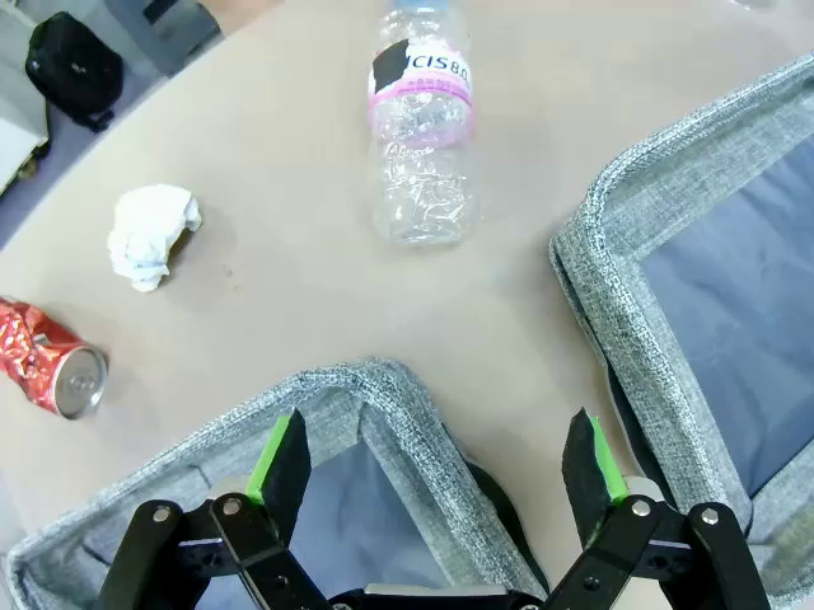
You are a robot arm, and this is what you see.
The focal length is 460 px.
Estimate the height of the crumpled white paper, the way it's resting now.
The crumpled white paper stands 0.037 m high.
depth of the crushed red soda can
Seen from the camera, the crushed red soda can lies at a depth of 0.223 m.
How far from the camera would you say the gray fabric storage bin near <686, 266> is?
Looking through the camera, the gray fabric storage bin near <686, 266> is about 0.217 m away.
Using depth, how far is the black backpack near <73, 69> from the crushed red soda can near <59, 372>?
Going straight from the black backpack near <73, 69> to the crushed red soda can near <59, 372> covers 1.544 m.
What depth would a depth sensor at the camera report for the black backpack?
The depth of the black backpack is 1.103 m.
